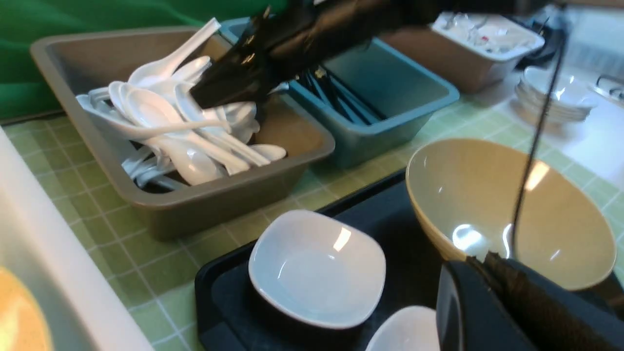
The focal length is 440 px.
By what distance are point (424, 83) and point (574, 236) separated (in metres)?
0.301

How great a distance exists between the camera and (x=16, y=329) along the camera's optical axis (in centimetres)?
20.8

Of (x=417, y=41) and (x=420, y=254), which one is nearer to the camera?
(x=420, y=254)

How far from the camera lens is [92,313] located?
0.228m

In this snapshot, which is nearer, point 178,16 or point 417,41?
point 178,16

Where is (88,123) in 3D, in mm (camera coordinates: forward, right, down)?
(420, -213, -55)

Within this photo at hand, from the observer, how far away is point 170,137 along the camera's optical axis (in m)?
0.488

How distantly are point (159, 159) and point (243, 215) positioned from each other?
0.111 meters

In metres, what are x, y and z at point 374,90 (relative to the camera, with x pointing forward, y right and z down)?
(0.725, 0.100, -0.148)

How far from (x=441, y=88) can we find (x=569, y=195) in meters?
0.234

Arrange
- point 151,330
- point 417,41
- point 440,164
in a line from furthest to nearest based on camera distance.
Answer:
1. point 417,41
2. point 440,164
3. point 151,330

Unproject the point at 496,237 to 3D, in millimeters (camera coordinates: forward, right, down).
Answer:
(519, 214, 66)

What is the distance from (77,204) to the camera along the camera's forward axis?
46.5 cm

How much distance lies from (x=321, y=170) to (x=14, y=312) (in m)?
0.405

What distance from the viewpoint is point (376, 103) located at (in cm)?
72.5

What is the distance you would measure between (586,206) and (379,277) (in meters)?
0.245

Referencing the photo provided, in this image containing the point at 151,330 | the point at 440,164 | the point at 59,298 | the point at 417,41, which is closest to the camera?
the point at 59,298

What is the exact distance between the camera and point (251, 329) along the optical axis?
0.390m

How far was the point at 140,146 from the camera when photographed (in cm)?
50.6

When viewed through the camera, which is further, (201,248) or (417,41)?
(417,41)

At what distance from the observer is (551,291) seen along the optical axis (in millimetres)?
96

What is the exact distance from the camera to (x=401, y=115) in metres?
0.552

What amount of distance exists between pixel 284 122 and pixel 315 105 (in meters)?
0.044
